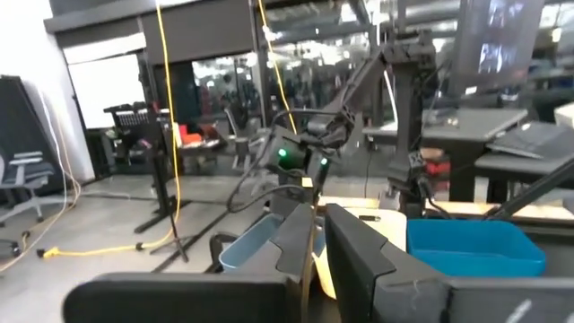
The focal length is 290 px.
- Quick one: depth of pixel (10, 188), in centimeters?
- Around 325.2 cm
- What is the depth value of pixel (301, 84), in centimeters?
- Around 351.6 cm
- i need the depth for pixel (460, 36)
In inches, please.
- Around 31.5 in
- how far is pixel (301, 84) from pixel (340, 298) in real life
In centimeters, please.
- Around 357.8 cm
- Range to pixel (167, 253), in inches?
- Around 89.1 in
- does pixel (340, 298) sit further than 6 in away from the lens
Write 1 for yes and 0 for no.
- 0
